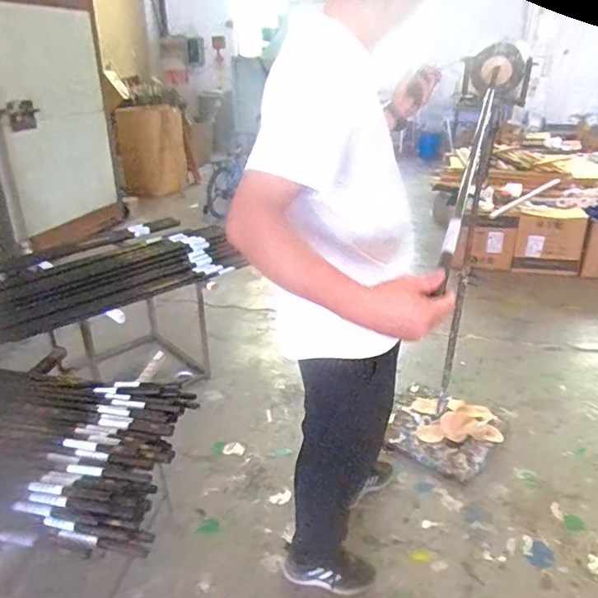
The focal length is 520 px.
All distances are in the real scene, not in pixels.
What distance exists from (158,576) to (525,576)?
1.071 meters

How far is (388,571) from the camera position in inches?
61.38

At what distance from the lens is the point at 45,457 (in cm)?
120.6

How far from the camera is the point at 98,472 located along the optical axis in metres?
1.155

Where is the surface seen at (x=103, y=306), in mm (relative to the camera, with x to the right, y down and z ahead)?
(-742, 27, 1955)

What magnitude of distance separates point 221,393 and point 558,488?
4.447 feet

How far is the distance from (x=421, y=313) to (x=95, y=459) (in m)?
0.885

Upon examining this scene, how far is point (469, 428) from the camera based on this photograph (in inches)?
77.77

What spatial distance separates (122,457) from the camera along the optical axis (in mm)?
1178

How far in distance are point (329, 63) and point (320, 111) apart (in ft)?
0.251

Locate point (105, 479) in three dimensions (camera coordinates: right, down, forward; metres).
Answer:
(-0.422, 0.394, 1.123)

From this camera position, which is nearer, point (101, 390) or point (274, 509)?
point (101, 390)

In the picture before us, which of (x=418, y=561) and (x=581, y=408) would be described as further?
(x=581, y=408)

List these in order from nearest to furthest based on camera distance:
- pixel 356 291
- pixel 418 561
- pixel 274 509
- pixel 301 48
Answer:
pixel 356 291, pixel 301 48, pixel 418 561, pixel 274 509

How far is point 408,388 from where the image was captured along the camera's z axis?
7.510 feet

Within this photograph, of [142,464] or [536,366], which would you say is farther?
[536,366]

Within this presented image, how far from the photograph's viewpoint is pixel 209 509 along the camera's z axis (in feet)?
5.748

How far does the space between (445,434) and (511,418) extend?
34.4cm

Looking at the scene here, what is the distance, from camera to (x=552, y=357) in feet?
8.179

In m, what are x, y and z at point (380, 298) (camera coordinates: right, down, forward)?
(0.114, -0.001, 0.722)

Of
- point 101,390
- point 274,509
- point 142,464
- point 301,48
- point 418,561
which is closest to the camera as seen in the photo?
point 301,48

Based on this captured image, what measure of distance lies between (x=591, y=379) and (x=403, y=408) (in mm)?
917

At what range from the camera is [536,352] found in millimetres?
2500
